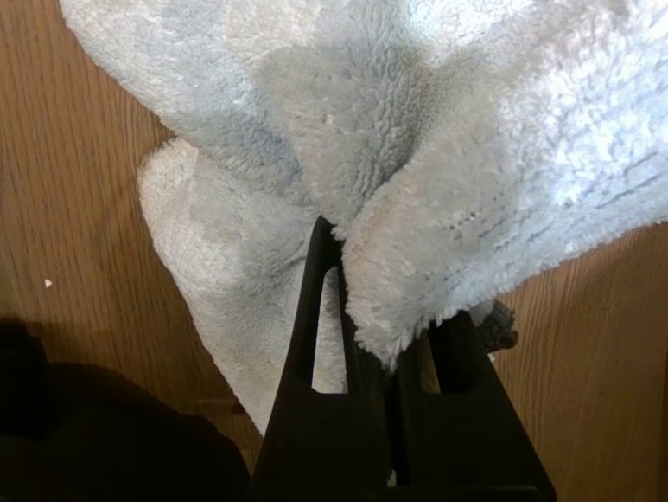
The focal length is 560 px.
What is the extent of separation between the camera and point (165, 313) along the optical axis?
49.6 cm

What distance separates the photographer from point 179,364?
0.520 meters

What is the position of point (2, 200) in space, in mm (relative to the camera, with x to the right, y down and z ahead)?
(-280, -43, 460)

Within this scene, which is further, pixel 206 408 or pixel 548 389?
pixel 206 408

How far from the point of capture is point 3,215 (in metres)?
0.467

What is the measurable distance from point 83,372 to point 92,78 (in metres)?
0.283

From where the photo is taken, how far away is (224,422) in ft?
1.782

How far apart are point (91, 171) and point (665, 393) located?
477mm

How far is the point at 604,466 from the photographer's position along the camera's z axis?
45.3 centimetres

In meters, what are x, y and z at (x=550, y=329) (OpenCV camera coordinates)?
(0.158, 0.057, 0.406)

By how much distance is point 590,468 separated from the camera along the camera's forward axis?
17.93 inches

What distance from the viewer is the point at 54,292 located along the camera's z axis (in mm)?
496

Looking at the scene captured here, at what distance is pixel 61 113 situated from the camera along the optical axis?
16.73 inches

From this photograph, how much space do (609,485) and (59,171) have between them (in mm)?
520

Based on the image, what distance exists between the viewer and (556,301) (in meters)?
0.395

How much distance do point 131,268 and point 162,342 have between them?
0.077m

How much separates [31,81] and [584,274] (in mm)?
430

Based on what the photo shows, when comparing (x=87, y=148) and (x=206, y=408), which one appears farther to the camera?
(x=206, y=408)

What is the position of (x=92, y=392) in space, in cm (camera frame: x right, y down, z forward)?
(-23.8, 13.9, 54.5)

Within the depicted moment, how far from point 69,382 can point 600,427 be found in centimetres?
47.8
